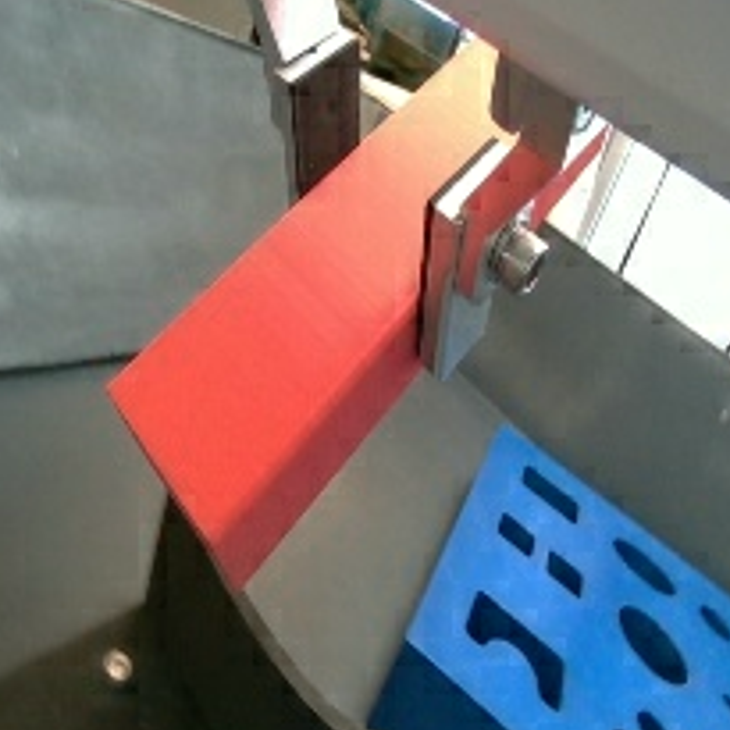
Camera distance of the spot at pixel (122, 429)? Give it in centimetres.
About 33.7 centimetres
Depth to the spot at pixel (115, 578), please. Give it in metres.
About 0.265 metres
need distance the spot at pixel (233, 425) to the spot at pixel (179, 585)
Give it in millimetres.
About 148 millimetres
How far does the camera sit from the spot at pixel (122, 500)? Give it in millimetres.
About 300 millimetres
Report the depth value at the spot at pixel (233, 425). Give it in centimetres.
About 10.9 centimetres
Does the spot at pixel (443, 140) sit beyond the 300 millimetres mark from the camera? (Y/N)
N
